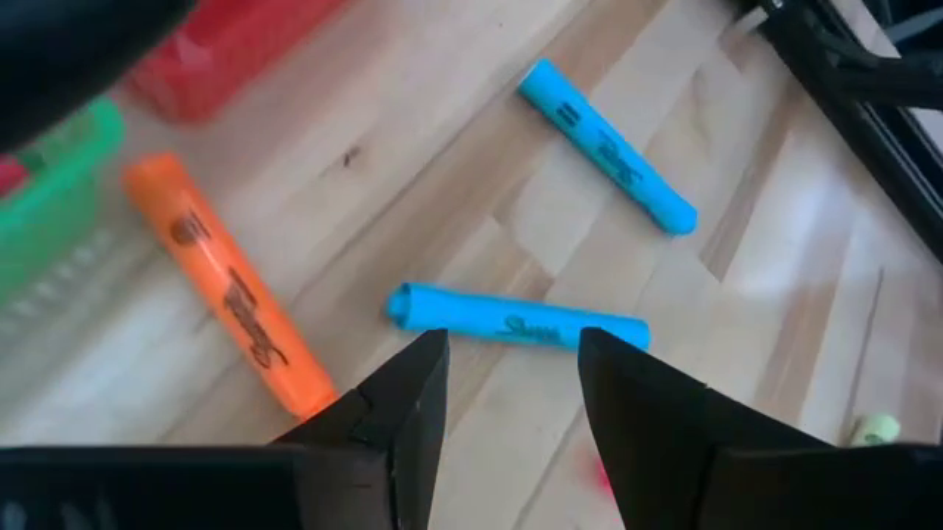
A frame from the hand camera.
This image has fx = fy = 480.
Q: Report fingertip-to-orange marker @ (168, 199) range.
(A) 117 millimetres
(B) 55 millimetres
A: A
Q: Determine whether the red basket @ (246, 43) is within 200 millimetres of the end-effector fingertips.
(A) Yes
(B) No
A: A
Q: How far away from the fingertips is the blue marker @ (548, 90)?
(A) 104 millimetres
(B) 164 millimetres
A: B
